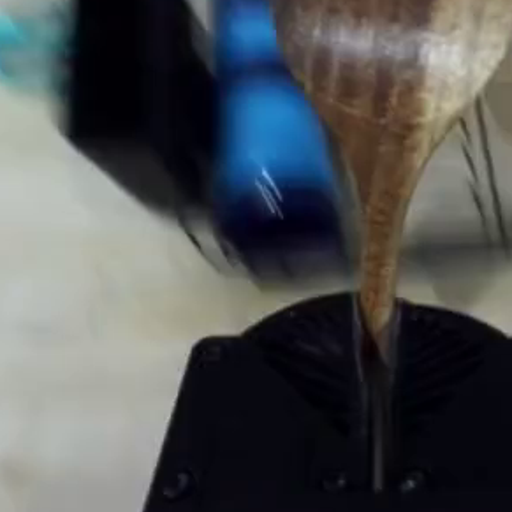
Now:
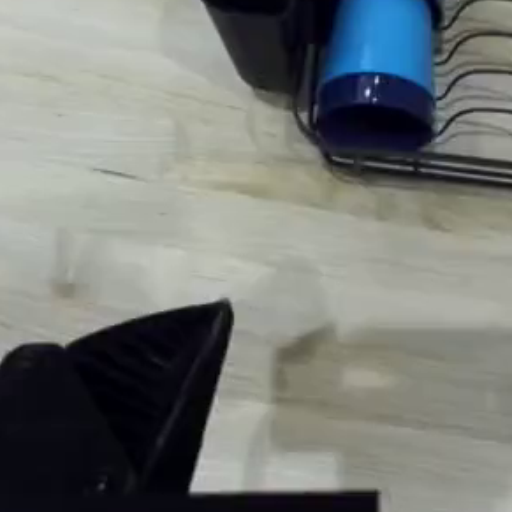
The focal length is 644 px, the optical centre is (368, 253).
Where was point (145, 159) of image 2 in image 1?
[71, 311]
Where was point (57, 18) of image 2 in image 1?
out of view
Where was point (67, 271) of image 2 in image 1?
[3, 444]
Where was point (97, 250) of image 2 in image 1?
[32, 415]
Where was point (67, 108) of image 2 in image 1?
out of view
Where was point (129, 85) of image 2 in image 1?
[48, 242]
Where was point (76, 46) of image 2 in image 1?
out of view
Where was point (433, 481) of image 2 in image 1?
out of view
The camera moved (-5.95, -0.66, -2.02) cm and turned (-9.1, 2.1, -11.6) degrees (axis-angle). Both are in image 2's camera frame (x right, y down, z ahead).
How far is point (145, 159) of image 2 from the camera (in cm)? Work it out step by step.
Same point in image 1: (71, 311)
Lens distortion: small
With the camera's turn undone = (71, 311) rotated by (9.1, -2.1, 11.6) degrees = (45, 144)
Shift in x = 45 - 145 = -100 px
Pixels from centre = 45 - 368 = -323 px
Depth = (focal length * move right - pixels from centre * move ahead) / shift = (644 * (-5.95) - (-323) * (-2.02)) / (-100) = (-3831.8 - 652.46) / (-100) = -4484.26 / (-100) = 44.8 cm
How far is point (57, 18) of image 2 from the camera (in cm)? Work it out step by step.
Same point in image 1: out of view, so can't triangulate
Depth: about 46.5 cm
